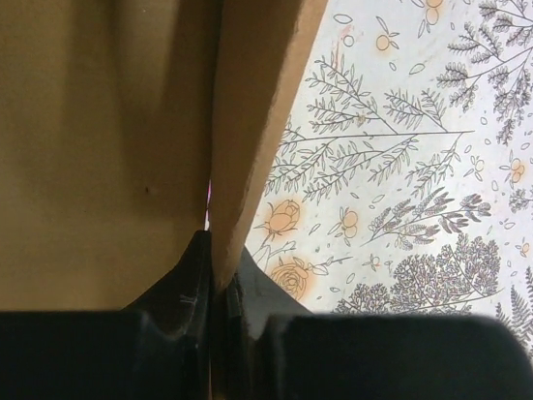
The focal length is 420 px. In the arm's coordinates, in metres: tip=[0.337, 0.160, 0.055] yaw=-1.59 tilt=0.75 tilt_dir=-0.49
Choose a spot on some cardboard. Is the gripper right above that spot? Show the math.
Cardboard: pixel (11, 70)
Where the gripper would land: (196, 222)
Gap right in the image ≈ -0.063 m
Gap up in the image ≈ 0.060 m
Image right, in the arm's axes = (cos(yaw), sin(yaw)) = (cos(-1.59), sin(-1.59)) = (-0.019, -1.000)
Image up, in the arm's axes = (-sin(yaw), cos(yaw)) = (1.000, -0.019)
Move = gap right × image right + gap up × image up = -0.063 × (-0.019, -1.000) + 0.060 × (1.000, -0.019) = (0.061, 0.062) m
New position = tip + move = (0.337, 0.160) + (0.061, 0.062) = (0.398, 0.222) m
Length of the move = √(0.061² + 0.062²) = 0.087 m
Lined up (within 0.02 m)? 0.087 ≥ 0.02, so no
